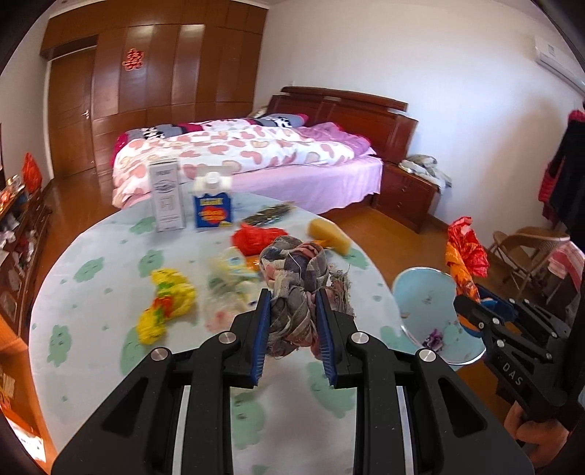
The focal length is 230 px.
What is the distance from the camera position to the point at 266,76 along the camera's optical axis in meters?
2.935

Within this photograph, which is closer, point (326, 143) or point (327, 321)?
point (327, 321)

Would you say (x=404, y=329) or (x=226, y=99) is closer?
(x=404, y=329)

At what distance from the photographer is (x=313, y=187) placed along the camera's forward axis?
1336 mm

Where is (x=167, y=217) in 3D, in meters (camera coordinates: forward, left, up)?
(0.364, 0.228, 0.041)

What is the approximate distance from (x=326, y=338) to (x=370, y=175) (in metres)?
1.882

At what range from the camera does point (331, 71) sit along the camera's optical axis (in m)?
2.166

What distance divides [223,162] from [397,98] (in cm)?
190.7

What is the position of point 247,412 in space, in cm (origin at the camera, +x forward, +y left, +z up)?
(15.7, 4.1, -15.6)

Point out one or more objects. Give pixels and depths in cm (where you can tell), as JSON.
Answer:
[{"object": "pale green-flower cloth", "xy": [91, 256]}, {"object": "blue-and-white carton", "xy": [212, 208], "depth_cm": 39.1}, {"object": "crumpled yellow plastic wrapper", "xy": [165, 305], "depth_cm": 22.2}, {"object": "wadded grey-and-pink plaid rag", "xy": [294, 277], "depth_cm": 12.0}, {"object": "clear crinkly plastic bag", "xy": [227, 284]}, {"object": "white carton", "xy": [166, 195], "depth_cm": 34.3}]

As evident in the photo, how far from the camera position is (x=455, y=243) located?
7.57 inches

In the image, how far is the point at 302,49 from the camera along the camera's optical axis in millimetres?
2285

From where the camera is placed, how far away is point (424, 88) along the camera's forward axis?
1.511 m

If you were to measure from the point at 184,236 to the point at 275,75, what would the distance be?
3.518 metres

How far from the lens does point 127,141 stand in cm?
133.0

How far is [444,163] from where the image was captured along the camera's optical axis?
1678mm

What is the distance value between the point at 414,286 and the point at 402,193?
1.619 m

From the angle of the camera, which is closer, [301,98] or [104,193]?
[104,193]
